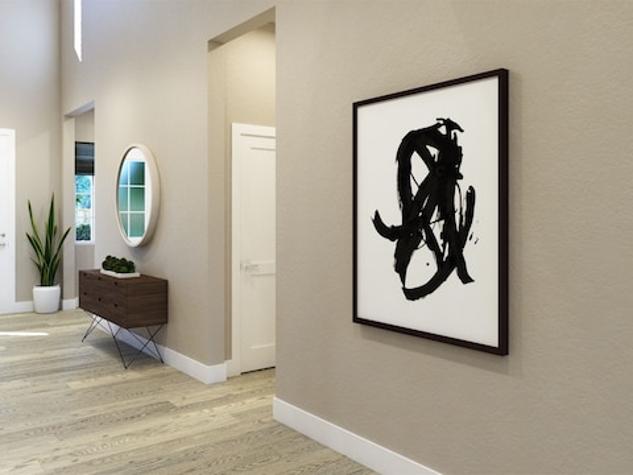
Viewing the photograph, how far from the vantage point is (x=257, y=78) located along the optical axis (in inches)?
169

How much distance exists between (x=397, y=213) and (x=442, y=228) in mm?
246

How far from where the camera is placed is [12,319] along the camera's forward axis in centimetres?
625

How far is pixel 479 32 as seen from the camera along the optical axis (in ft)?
7.42

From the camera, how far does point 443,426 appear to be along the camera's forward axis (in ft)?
7.92

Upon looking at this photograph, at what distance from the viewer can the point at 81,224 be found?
23.6ft

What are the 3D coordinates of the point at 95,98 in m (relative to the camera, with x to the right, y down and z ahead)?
(-2.14, -1.35, 5.76)

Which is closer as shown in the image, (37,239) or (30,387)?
(30,387)

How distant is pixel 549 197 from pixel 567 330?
0.45 metres

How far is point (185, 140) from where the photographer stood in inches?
167

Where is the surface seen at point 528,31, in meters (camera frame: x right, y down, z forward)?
(0.73, -0.71, 2.11)

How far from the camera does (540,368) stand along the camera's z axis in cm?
209

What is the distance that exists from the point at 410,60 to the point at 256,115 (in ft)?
6.41

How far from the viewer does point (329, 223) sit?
2965 mm

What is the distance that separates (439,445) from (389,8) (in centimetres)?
184

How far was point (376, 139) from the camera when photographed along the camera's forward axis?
2.64 meters

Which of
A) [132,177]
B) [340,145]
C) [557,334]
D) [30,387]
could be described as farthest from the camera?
[132,177]

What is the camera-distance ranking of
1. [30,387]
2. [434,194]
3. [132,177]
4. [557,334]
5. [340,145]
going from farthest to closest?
[132,177], [30,387], [340,145], [434,194], [557,334]

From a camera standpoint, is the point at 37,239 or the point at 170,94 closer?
the point at 170,94

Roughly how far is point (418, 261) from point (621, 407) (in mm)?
893

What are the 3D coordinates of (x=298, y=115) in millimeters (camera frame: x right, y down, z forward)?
(-94, -640, 3149)

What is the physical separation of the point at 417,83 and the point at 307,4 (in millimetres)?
917

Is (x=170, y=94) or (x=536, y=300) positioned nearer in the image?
(x=536, y=300)
